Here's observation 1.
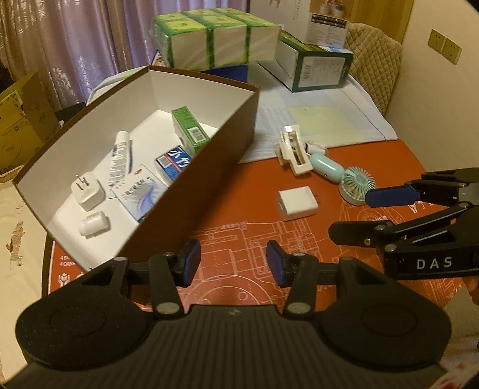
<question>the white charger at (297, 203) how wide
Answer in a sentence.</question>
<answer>Side to side, the width of the white charger at (297, 203) is about 5.6 cm.</answer>
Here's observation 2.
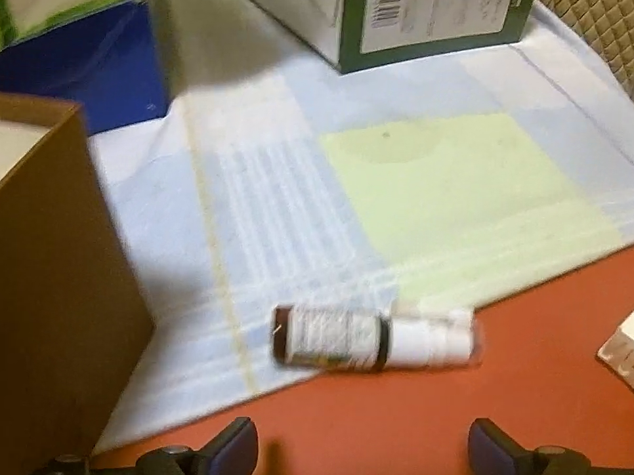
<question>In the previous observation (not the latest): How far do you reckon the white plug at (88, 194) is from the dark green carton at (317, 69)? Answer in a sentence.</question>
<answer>The actual distance between the white plug at (88, 194) and the dark green carton at (317, 69) is close to 58.3 cm.</answer>
